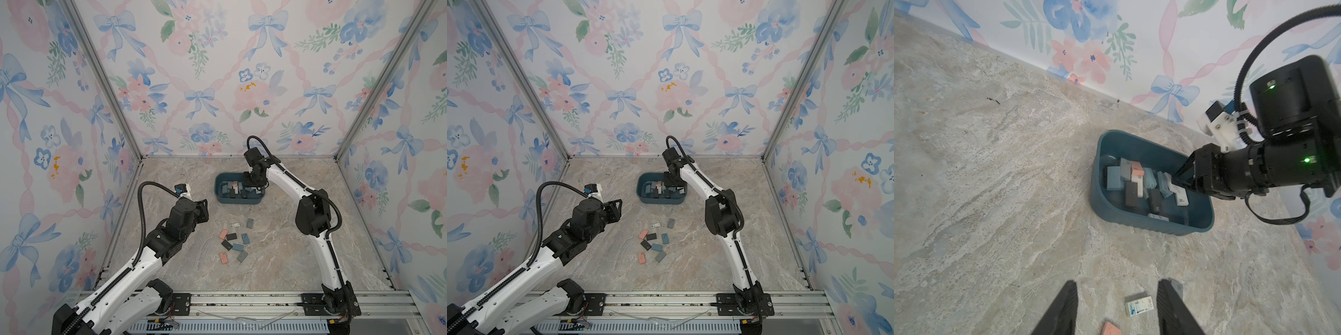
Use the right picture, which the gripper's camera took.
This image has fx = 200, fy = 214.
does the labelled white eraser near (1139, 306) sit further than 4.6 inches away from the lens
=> yes
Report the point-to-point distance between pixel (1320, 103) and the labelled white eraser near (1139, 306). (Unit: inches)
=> 12.3
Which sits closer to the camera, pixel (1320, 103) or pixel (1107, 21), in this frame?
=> pixel (1320, 103)
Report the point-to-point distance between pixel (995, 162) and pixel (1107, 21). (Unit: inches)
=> 14.1
